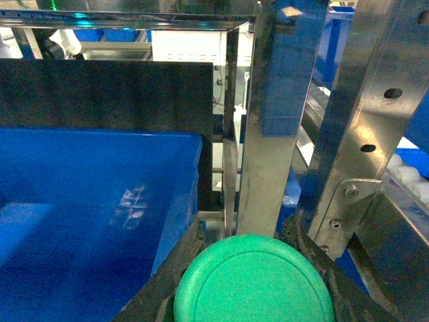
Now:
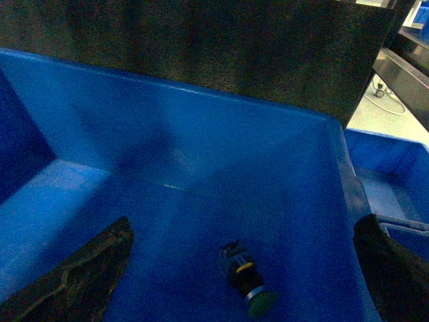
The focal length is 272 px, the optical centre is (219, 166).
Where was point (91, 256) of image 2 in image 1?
on the gripper
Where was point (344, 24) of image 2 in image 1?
[185, 77]
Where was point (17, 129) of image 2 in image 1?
out of view
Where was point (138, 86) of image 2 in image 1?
[62, 134]
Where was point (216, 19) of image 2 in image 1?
[107, 84]
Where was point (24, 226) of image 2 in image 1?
out of view
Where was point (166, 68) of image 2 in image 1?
[81, 119]
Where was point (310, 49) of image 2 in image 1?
[170, 94]
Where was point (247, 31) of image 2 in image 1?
[128, 88]
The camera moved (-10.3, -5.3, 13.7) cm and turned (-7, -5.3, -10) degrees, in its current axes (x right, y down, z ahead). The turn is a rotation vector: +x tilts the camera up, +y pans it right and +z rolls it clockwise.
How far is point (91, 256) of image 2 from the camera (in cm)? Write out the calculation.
Match in image 1: it moves with the camera, so can't triangulate
Estimated depth ~ 7.6 cm
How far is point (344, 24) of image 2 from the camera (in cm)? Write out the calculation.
Match in image 1: (185, 77)
Lens distortion: small
Without the rotation = (185, 77) rotated by (7, 5.3, 10) degrees = (229, 37)
Disparity in x = 229 - 344 = -115 px
Pixels from centre = 229 - 219 = 10 px
Depth = (focal length * move right - pixels from centre * move ahead) / disparity = (272 * (-10.3) - 10 * 13.7) / (-115) = (-2801.6 - 137) / (-115) = -2938.6 / (-115) = 25.6 cm
